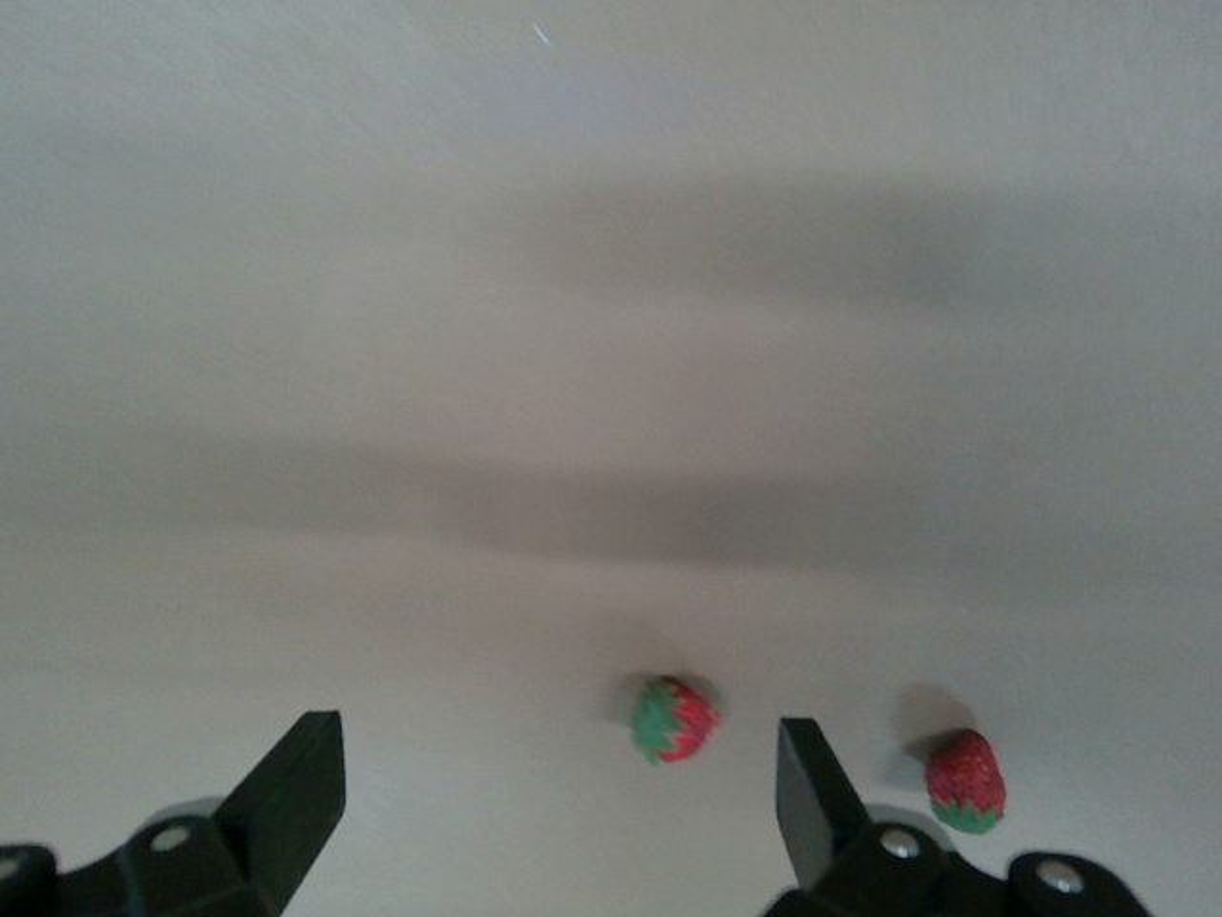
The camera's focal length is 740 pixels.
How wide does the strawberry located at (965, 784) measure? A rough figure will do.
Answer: Roughly 30 millimeters.
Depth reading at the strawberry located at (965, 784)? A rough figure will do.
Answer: 304 millimeters from the camera.
